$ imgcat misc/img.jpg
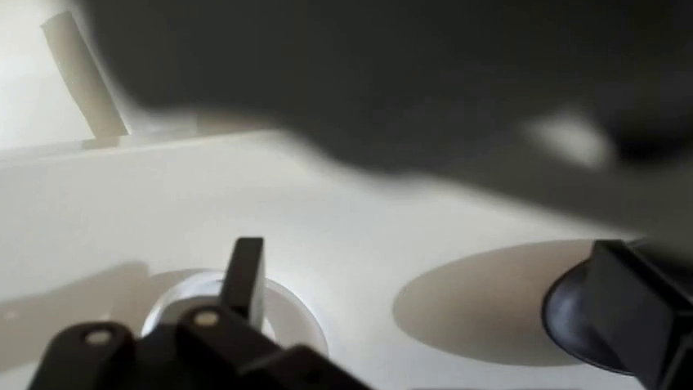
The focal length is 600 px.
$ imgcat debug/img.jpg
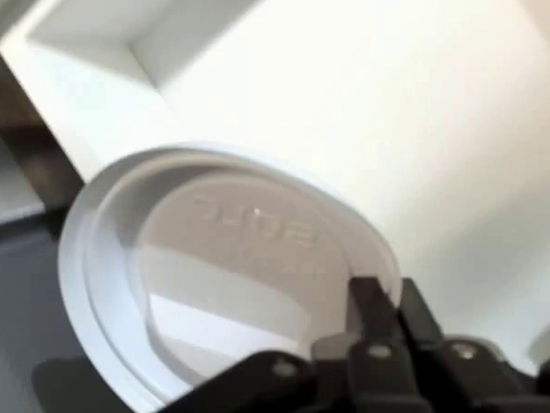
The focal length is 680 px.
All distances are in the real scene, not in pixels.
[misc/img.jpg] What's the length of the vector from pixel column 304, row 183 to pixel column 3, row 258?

From pixel column 304, row 183 to pixel column 3, row 258 it is 160mm.

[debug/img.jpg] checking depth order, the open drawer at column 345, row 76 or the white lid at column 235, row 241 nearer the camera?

Of the two, the open drawer at column 345, row 76 and the white lid at column 235, row 241, the one nearest the camera is the white lid.

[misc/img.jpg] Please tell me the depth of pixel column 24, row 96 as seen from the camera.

The image puts pixel column 24, row 96 at a depth of 421mm.

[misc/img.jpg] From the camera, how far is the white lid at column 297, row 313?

Along the camera's viewing axis, the white lid at column 297, row 313 is 291mm out.

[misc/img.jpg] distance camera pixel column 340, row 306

Pixel column 340, row 306 appears at a camera distance of 292mm.

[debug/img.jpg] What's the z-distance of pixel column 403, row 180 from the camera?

From the lens, pixel column 403, row 180 is about 306mm away.

